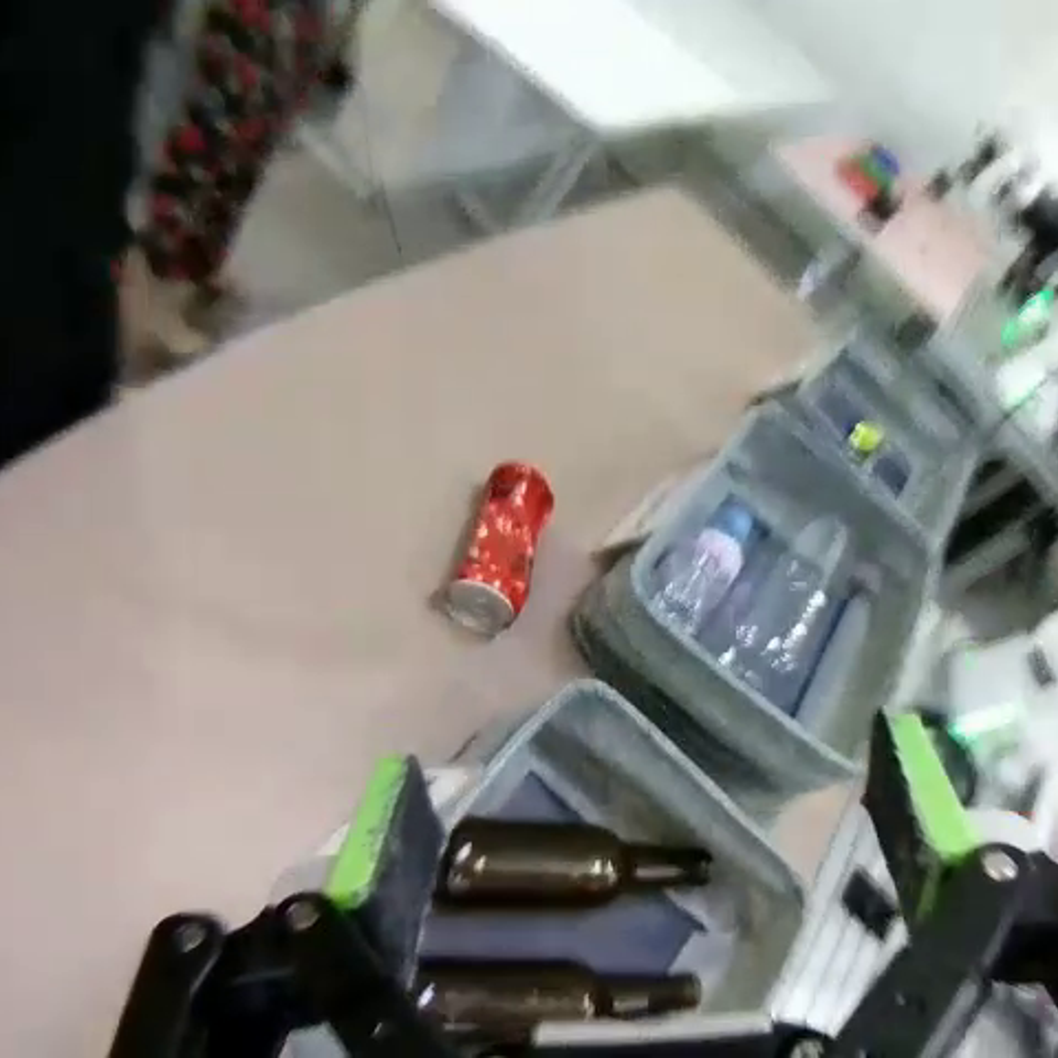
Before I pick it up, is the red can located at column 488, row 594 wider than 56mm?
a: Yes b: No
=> b
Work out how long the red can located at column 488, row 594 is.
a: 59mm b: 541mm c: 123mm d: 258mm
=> c
